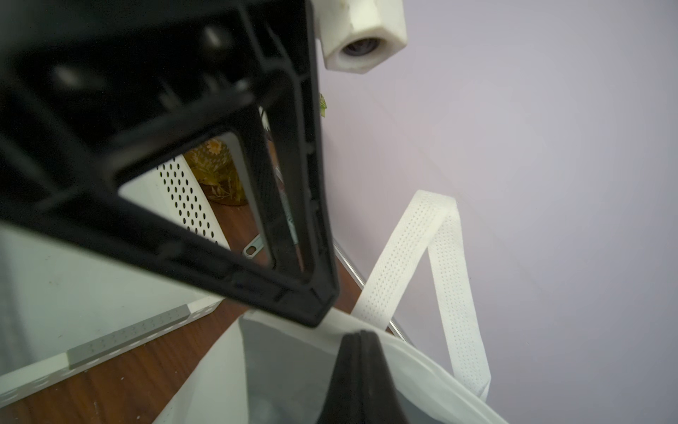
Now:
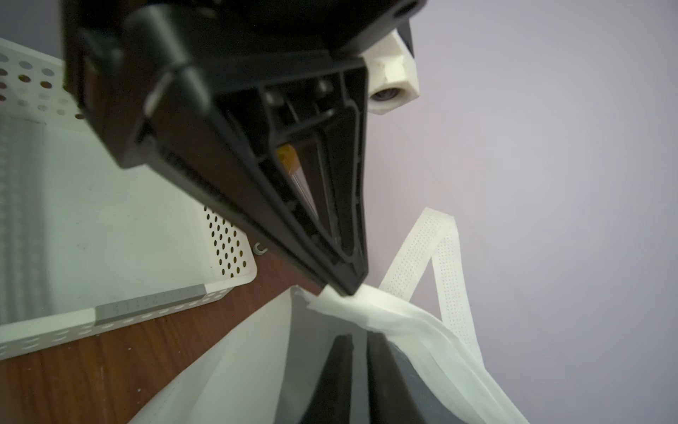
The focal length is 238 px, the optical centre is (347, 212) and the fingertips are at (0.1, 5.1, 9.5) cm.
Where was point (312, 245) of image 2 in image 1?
[229, 288]
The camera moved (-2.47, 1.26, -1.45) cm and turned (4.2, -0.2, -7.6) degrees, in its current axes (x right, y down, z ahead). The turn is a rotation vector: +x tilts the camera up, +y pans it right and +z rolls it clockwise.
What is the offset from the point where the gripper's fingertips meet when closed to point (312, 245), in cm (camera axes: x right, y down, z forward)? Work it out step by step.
In image 1: (229, 288)
Lens distortion: small
Corrected for the turn = (229, 288) rotated by (-4.2, 0.2, 7.6) degrees = (217, 291)
Parallax in x = 217 - 312 = -95 px
Pixels from centre = 217 - 347 = -130 px
Depth = (focal length · move right - pixels from centre · move ahead) / parallax = (238 · (-2.47) - (-130) · (-1.45)) / (-95) = (-587.86 - 188.5) / (-95) = -776.36 / (-95) = 8.2 cm
Right of the camera = (x - centre x) · depth / focal length = (312 - 347) · 8.2 / 238 = -1.2 cm
Down from the camera = (y - centre y) · depth / focal length = (245 - 212) · 8.2 / 238 = 1.1 cm
Offset = (right, down, depth) - fingertips = (-1.2, 1.1, 8.2) - (0.1, 5.1, 9.5) = (-1.3, -4.0, -1.3) cm
Would closing now pinch that exact spot? no
